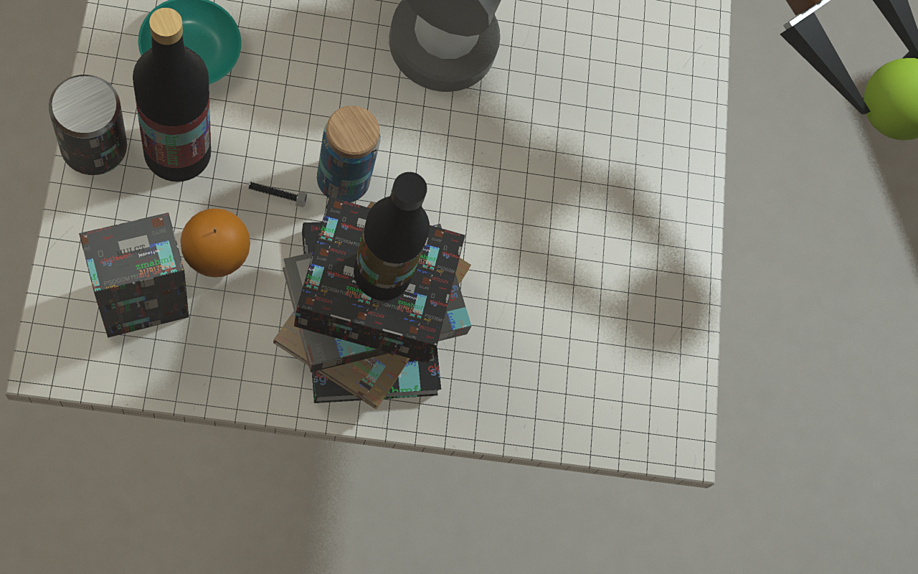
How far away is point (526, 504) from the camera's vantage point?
239.9cm

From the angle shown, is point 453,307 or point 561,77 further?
point 561,77

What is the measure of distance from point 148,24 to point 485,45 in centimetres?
39.4

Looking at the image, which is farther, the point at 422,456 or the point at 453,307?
the point at 422,456

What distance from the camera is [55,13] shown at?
8.358 ft

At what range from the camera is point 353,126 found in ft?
4.801

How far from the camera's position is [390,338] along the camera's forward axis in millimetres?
1411

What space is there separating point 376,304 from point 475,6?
33.8 centimetres

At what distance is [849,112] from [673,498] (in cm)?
88.3

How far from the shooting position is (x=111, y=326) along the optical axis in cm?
145.9

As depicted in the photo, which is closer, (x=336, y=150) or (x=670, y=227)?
(x=336, y=150)

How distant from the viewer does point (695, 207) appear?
1.655 metres

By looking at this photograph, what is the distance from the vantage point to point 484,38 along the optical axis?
1.642 m

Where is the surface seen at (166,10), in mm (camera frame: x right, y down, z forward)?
(-276, -260, 1295)

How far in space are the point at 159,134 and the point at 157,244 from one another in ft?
0.463

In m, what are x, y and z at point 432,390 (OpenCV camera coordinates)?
(-0.029, 0.114, 1.516)

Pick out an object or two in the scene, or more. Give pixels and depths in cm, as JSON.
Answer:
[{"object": "bolt", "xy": [280, 194], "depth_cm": 156.5}, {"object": "jar", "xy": [348, 153], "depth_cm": 145.5}]

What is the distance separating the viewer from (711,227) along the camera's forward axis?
1.650 metres
